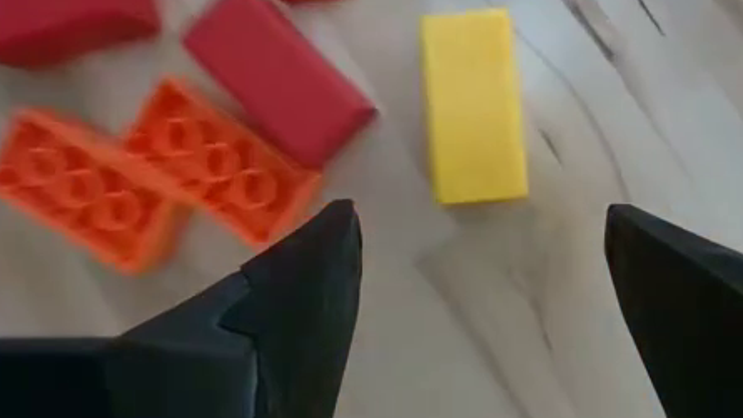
the flat yellow plastic brick at x=475, y=104 real width = 1.2 in
camera depth of the flat yellow plastic brick at x=475, y=104 = 6.8 in
max dimension of the flat yellow plastic brick at x=475, y=104 = 2.4 in
